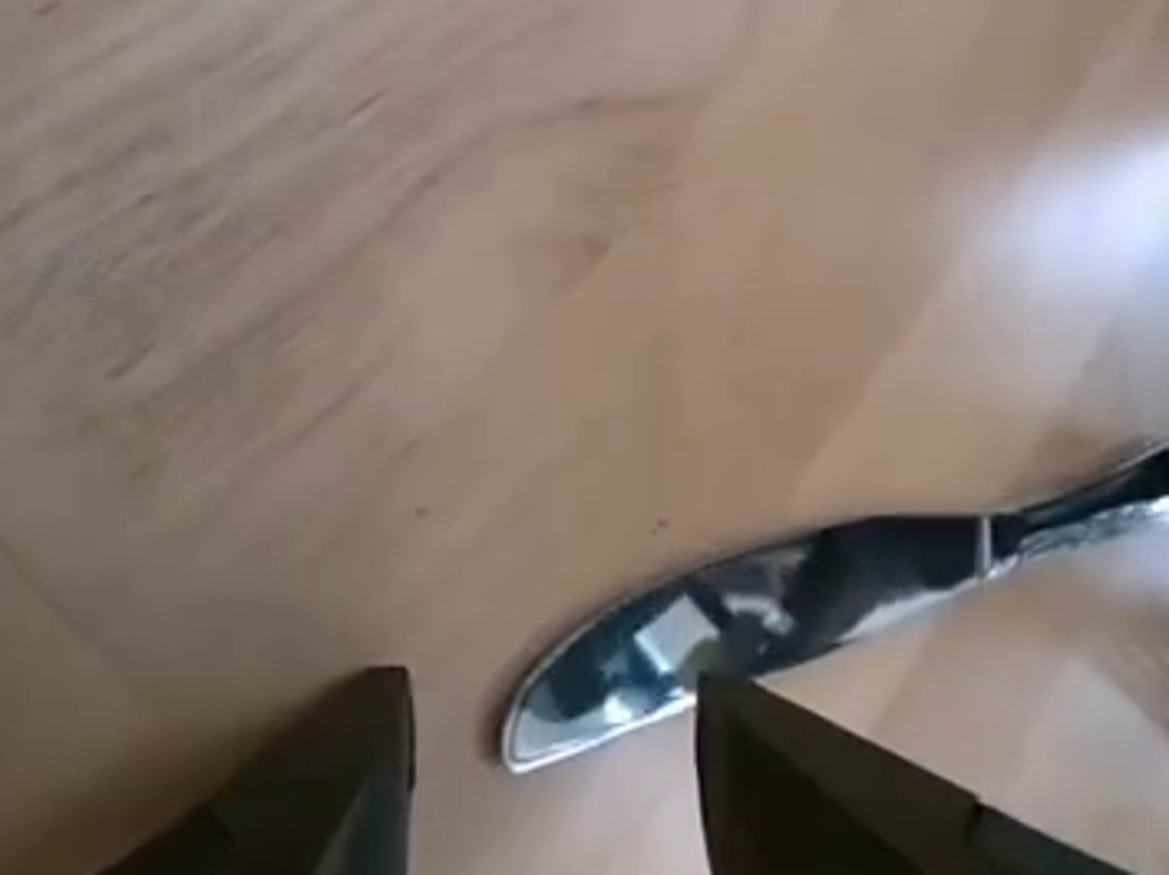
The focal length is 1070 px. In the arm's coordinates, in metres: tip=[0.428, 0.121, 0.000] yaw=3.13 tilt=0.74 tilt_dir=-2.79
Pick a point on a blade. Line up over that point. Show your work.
Blade: pixel (751, 622)
Where the gripper would land: (507, 710)
Gap right in the picture ≈ 0.043 m
Gap up in the picture ≈ 0.004 m
Picture right, in the arm's axes = (cos(yaw), sin(yaw)) = (cos(3.13), sin(3.13)) = (-1.000, 0.012)
Picture up, in the arm's axes = (-sin(yaw), cos(yaw)) = (-0.012, -1.000)
Move = gap right * picture right + gap up * picture up = 0.043 * (-1.000, 0.012) + 0.004 * (-0.012, -1.000) = (-0.043, -0.003) m
New position = tip + move = (0.428, 0.121) + (-0.043, -0.003) = (0.385, 0.118) m
Length of the move = sqrt((-0.043)^2 + (-0.003)^2) = 0.043 m
Lined up to begin with (within 0.02 m)? 0.043 >= 0.02, so no
